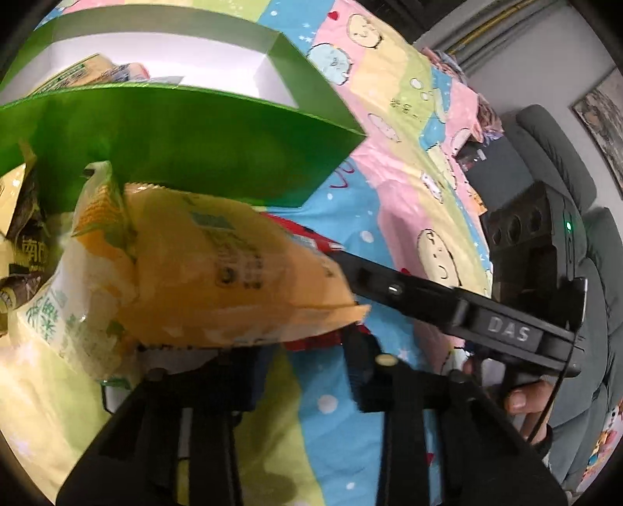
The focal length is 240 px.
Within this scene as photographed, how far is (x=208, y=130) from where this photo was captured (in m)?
0.077

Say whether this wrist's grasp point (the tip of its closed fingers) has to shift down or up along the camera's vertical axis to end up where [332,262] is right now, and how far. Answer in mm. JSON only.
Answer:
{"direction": "up", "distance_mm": 32}

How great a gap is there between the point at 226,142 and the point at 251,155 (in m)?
0.015

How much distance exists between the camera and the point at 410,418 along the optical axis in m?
0.052

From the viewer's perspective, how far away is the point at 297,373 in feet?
0.361

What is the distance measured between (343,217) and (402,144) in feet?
1.039

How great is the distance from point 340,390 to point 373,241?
12.3 cm

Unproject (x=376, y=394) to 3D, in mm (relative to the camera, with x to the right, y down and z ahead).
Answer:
(22, 47, 69)

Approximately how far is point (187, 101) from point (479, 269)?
48.1 cm

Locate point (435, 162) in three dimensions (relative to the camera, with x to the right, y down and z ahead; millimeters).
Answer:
(339, -254, 564)

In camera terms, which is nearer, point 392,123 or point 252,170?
point 252,170

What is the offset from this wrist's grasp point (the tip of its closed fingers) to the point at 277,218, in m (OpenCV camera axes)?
(-0.021, -0.056, 0.013)

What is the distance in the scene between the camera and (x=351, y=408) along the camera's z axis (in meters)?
0.115

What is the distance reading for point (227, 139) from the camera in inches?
3.38

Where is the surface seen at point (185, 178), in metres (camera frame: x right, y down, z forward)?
(-0.059, -0.035, 0.095)

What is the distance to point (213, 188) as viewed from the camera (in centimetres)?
11.1

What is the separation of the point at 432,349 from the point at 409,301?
0.114m

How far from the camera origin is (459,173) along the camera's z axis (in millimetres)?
646

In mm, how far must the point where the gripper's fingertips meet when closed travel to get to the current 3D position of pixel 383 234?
116

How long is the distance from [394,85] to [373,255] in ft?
1.603

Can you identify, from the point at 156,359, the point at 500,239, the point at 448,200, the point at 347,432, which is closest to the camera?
the point at 156,359

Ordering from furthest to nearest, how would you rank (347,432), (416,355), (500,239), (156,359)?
(416,355)
(500,239)
(347,432)
(156,359)

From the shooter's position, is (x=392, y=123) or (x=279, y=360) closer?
(x=279, y=360)

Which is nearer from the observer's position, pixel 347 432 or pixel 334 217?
pixel 347 432

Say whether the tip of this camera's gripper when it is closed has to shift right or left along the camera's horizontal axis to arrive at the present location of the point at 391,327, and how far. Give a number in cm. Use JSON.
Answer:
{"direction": "right", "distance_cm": 5.8}

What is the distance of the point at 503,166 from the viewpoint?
0.630 metres

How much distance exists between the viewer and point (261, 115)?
3.15 inches
